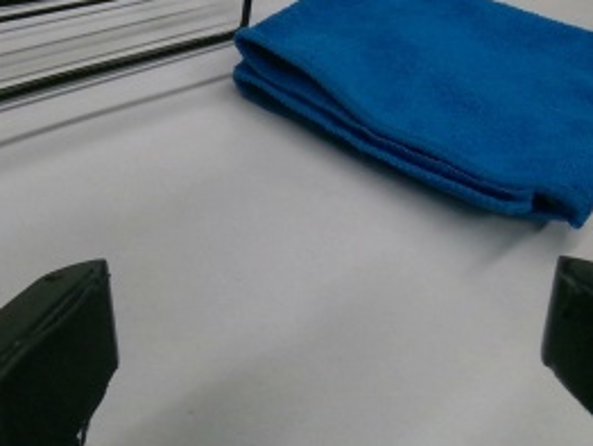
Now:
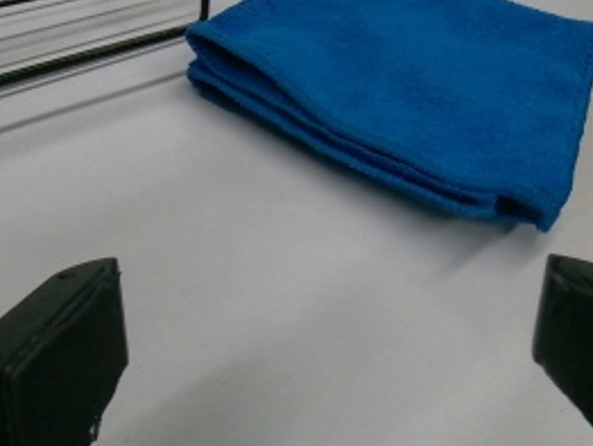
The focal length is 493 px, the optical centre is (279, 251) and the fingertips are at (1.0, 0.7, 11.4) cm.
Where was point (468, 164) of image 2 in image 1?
[503, 164]
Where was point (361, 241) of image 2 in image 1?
[399, 235]
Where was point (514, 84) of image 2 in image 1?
[542, 91]
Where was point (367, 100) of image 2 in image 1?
[405, 103]
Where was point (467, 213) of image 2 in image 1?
[505, 209]
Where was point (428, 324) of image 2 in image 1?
[465, 315]
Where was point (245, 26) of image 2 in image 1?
[288, 32]
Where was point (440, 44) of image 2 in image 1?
[470, 52]
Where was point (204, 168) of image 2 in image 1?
[250, 165]
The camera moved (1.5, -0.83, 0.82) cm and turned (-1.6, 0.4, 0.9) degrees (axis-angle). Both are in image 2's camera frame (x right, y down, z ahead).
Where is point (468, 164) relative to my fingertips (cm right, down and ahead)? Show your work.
Same point in image 1: (503, 164)
Lens distortion: small
Corrected for the turn = (503, 164) rotated by (1.6, -0.4, -0.9) degrees = (499, 147)
Parallax in x = 499 - 468 = 31 px
Pixels from centre = 499 - 279 = 220 px
Depth = (focal length * move right - pixels from centre * move ahead) / parallax = (493 * 1.5 - 220 * 0.82) / 31 = (739.5 - 180.4) / 31 = 559.1 / 31 = 18.0 cm
Right of the camera = (x - centre x) * depth / focal length = (468 - 279) * 18.0 / 493 = 6.9 cm
Down from the camera = (y - centre y) * depth / focal length = (164 - 251) * 18.0 / 493 = -3.2 cm
Offset = (right, down, depth) - fingertips = (6.9, -3.2, 18.0) - (1.0, 0.7, 11.4) = (5.9, -3.9, 6.6) cm
Is that point where the fingertips would close? no
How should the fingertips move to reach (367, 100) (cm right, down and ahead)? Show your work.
Same point in image 1: (405, 103)
Lens distortion: small
Corrected for the turn = (405, 103) rotated by (1.6, -0.4, -0.9) degrees = (400, 86)
Parallax in x = 400 - 367 = 33 px
Pixels from centre = 400 - 279 = 121 px
Depth = (focal length * move right - pixels from centre * move ahead) / parallax = (493 * 1.5 - 121 * 0.82) / 33 = (739.5 - 99.22) / 33 = 640.28 / 33 = 19.4 cm
Right of the camera = (x - centre x) * depth / focal length = (367 - 279) * 19.4 / 493 = 3.5 cm
Down from the camera = (y - centre y) * depth / focal length = (100 - 251) * 19.4 / 493 = -5.9 cm
Offset = (right, down, depth) - fingertips = (3.5, -5.9, 19.4) - (1.0, 0.7, 11.4) = (2.5, -6.6, 8.0) cm
Is that point where the fingertips would close? no
